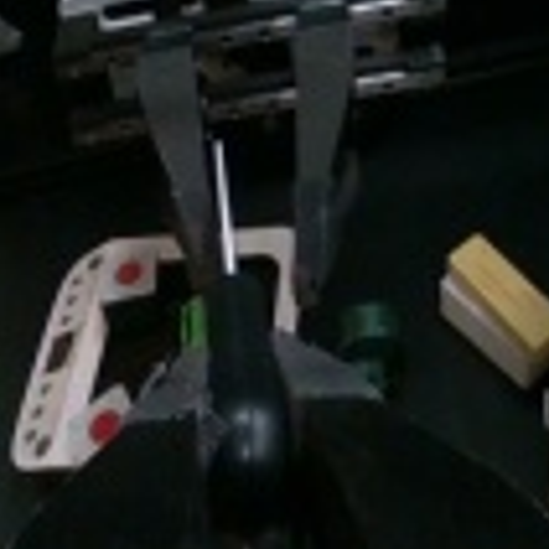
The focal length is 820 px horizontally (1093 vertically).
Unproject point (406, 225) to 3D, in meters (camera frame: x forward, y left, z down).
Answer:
(0.578, -0.091, -0.026)

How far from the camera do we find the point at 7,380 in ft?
1.811

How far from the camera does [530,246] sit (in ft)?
1.790

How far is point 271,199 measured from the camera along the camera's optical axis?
2.029ft

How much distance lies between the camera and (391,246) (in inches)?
22.37

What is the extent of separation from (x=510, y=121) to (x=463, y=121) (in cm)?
3.4

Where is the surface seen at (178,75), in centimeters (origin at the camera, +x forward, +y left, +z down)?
(27.6, 3.3, -5.1)

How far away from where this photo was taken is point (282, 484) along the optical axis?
0.102m

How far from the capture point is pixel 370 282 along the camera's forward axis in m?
0.551

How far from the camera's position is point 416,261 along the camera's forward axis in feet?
1.826

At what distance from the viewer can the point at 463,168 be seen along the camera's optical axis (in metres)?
0.604

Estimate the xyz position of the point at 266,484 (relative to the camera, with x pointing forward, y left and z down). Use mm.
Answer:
(101, 1, 20)

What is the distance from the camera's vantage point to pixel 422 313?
52.8cm
